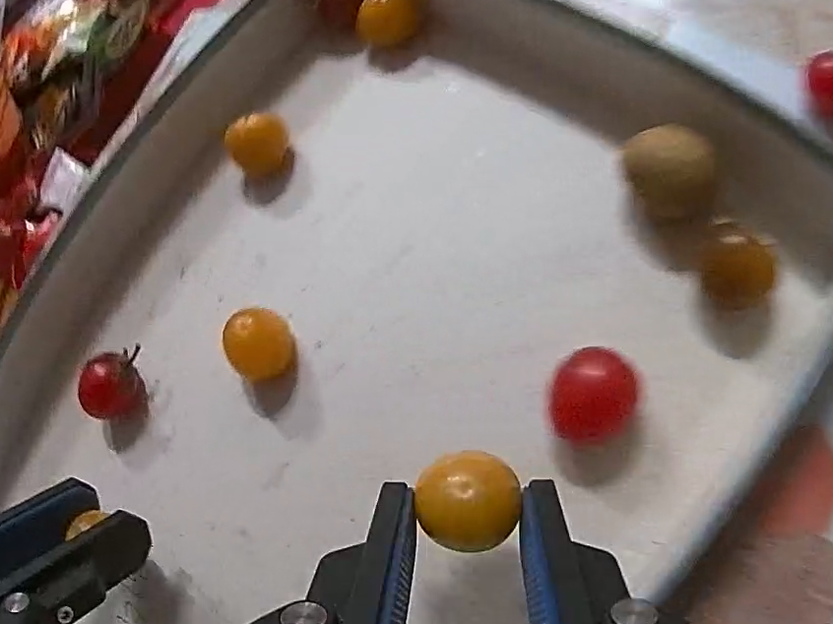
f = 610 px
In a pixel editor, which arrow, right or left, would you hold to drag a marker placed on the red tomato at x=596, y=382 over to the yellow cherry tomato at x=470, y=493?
Left
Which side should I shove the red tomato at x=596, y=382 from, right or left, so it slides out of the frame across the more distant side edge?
Right
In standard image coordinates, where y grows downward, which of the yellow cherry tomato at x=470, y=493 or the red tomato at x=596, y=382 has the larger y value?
The yellow cherry tomato
